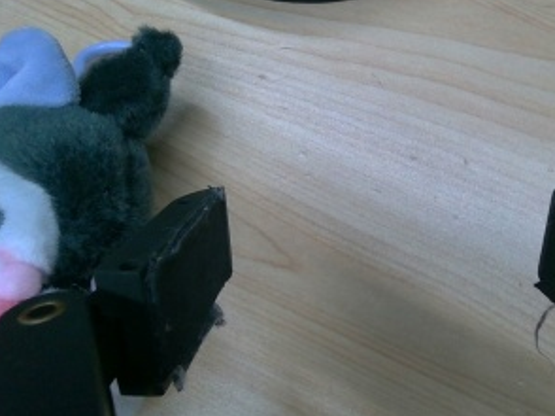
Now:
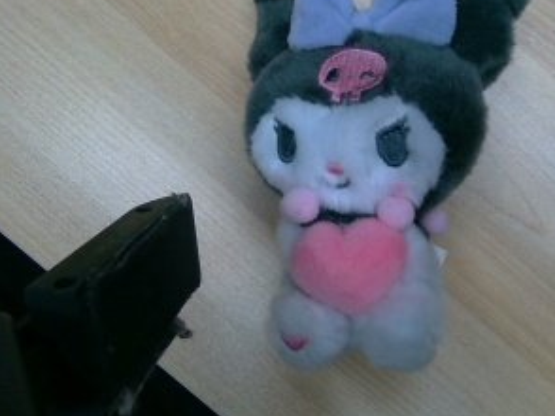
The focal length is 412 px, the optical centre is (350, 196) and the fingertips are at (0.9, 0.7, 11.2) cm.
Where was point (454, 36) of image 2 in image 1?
[81, 95]
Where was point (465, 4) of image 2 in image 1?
[98, 65]
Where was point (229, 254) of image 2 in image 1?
out of view
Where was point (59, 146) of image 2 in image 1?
out of view
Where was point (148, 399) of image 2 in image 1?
out of view
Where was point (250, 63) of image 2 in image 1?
out of view
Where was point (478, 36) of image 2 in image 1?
[110, 90]
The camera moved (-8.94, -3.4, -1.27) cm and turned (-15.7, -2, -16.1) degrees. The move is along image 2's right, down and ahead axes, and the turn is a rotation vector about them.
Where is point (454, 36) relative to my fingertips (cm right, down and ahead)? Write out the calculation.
Same point in image 1: (81, 95)
Lens distortion: small
Without the rotation = (81, 95) rotated by (15.7, 2, 16.1) degrees = (124, -113)
Parallax in x = 124 − 454 = -330 px
Pixels from centre = 124 − 350 = -226 px
Depth = (focal length × move right − pixels from centre × move ahead) ÷ parallax = (412 × (-8.94) − (-226) × (-1.27)) ÷ (-330) = (-3683.28 − 287.02) ÷ (-330) = -3970.3 ÷ (-330) = 12.0 cm
Right of the camera = (x − centre x) × depth ÷ focal length = (454 − 350) × 12.0 ÷ 412 = 3.0 cm
Down from the camera = (y − centre y) × depth ÷ focal length = (36 − 196) × 12.0 ÷ 412 = -4.7 cm
From the fingertips = (right, down, depth) − fingertips = (3.0, -4.7, 12.0) − (0.9, 0.7, 11.2) = (2.1, -5.4, 0.8) cm
If I closed now, would that point be between the fingertips? no
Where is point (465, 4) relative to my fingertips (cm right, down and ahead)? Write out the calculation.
Same point in image 1: (98, 65)
Lens distortion: small
Without the rotation = (98, 65) rotated by (15.7, 2, 16.1) degrees = (147, -147)
Parallax in x = 147 − 465 = -318 px
Pixels from centre = 147 − 350 = -203 px
Depth = (focal length × move right − pixels from centre × move ahead) ÷ parallax = (412 × (-8.94) − (-203) × (-1.27)) ÷ (-318) = (-3683.28 − 257.81) ÷ (-318) = -3941.09 ÷ (-318) = 12.4 cm
Right of the camera = (x − centre x) × depth ÷ focal length = (465 − 350) × 12.4 ÷ 412 = 3.5 cm
Down from the camera = (y − centre y) × depth ÷ focal length = (4 − 196) × 12.4 ÷ 412 = -5.8 cm
From the fingertips = (right, down, depth) − fingertips = (3.5, -5.8, 12.4) − (0.9, 0.7, 11.2) = (2.6, -6.5, 1.2) cm
If I closed now, would that point be between the fingertips? no
